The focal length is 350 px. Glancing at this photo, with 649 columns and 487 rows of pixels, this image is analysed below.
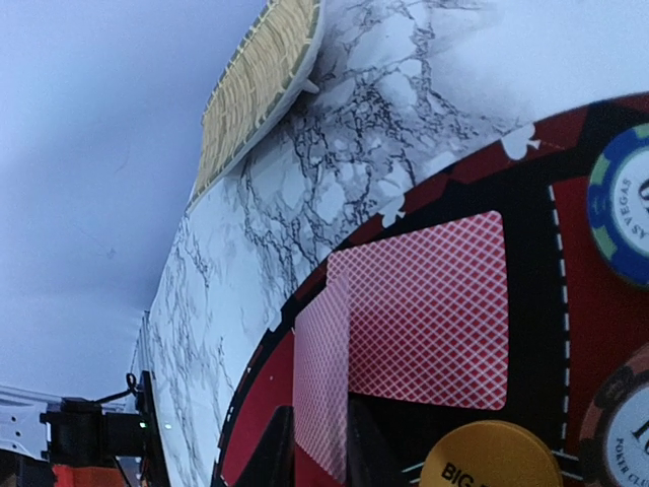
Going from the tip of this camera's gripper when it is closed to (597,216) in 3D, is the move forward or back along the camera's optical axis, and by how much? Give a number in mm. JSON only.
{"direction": "back", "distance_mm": 27}

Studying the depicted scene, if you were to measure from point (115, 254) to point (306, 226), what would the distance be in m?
0.41

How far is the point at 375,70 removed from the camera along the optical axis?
0.18 metres

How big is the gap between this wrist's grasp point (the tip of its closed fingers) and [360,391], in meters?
0.04

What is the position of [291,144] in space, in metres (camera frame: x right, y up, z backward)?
(-0.017, 0.066, -0.236)

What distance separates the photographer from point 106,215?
441 millimetres

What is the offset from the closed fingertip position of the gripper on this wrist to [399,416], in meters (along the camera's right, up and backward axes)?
(0.029, -0.013, -0.022)

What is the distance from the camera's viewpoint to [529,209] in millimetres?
95

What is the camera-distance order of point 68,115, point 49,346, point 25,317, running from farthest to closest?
1. point 49,346
2. point 25,317
3. point 68,115

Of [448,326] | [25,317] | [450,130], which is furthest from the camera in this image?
[25,317]

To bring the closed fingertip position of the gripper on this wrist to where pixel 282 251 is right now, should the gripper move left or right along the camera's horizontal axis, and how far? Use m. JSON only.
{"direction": "left", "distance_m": 0.022}

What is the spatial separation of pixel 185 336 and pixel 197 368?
0.05 metres

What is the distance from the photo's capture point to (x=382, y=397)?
0.403 feet

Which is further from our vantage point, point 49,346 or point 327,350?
point 49,346

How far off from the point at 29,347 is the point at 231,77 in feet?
1.98

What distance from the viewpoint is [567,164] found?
0.282 ft

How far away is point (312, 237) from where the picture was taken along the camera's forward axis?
0.19 m

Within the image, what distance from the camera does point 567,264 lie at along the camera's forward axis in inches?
3.22

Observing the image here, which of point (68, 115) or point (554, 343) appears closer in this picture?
point (554, 343)

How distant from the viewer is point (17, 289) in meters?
0.42

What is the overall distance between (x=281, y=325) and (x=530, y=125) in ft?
0.51

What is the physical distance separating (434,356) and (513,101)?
96mm

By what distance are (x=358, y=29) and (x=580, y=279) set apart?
0.20 metres

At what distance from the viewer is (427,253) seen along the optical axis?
124 mm

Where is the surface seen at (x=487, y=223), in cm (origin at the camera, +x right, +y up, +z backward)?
(5.7, 0.6, -10.7)

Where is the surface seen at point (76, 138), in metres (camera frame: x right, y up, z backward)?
(-0.308, 0.131, -0.365)

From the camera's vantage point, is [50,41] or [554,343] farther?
[50,41]
